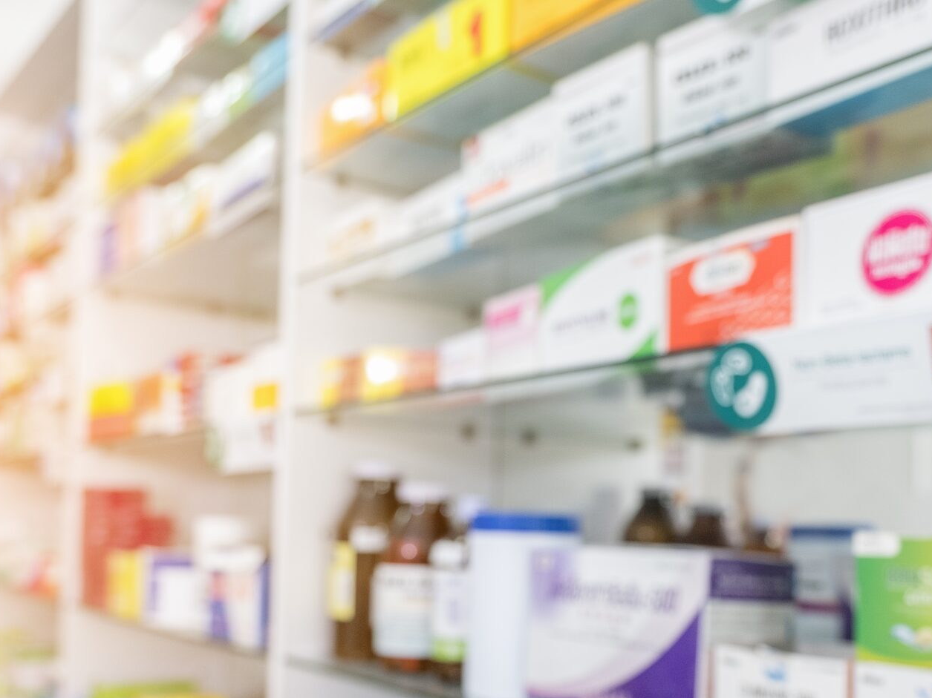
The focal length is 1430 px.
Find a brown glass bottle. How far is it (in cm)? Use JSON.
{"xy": [359, 558], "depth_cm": 96.4}
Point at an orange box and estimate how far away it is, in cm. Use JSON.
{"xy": [733, 285], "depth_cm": 70.9}
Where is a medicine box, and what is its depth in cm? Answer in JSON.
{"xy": [644, 630], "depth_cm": 73.1}
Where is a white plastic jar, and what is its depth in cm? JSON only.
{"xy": [505, 600], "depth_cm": 82.4}
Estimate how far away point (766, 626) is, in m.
0.725
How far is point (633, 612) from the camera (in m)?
0.738
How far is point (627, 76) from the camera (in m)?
0.773
